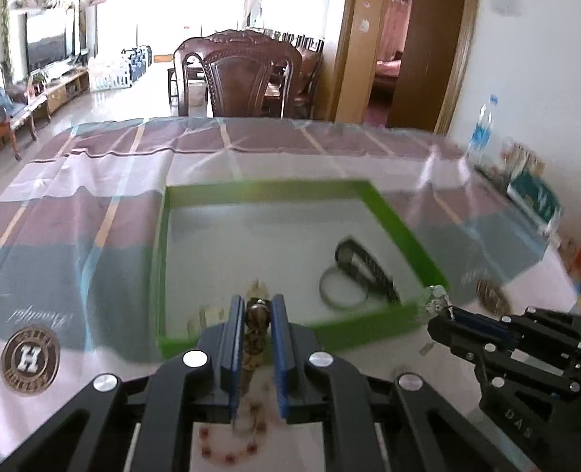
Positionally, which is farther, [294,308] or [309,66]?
[309,66]

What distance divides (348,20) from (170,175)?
2.087 m

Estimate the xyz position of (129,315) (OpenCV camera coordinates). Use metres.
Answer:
(-0.163, 0.084, 0.259)

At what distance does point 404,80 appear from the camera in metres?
2.852

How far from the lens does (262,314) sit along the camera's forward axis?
0.118m

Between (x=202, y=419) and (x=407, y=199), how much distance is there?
0.539 meters

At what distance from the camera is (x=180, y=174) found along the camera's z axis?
47.2 centimetres

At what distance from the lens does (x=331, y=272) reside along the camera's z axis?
1.163 feet

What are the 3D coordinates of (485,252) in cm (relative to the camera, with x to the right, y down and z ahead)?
(35.3, 3.2, 44.2)

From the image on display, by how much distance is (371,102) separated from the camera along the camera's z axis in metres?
3.844

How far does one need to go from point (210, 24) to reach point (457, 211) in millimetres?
5590

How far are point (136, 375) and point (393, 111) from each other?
3.655 m

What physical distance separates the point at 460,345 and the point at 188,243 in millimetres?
313

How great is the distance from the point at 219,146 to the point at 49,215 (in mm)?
362

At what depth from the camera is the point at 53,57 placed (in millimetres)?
2622

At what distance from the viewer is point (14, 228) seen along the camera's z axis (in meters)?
0.301

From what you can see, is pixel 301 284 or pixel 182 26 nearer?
pixel 301 284

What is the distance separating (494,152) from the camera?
820 millimetres

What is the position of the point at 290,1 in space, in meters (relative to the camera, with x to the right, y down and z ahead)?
(0.103, -3.034, 2.908)

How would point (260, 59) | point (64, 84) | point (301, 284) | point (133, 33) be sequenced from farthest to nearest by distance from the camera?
point (133, 33) → point (64, 84) → point (260, 59) → point (301, 284)

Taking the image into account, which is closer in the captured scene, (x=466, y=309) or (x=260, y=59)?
(x=466, y=309)

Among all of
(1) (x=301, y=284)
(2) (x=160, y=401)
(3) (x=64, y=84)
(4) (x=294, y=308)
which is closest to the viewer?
(2) (x=160, y=401)

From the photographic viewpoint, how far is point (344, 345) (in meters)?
0.262
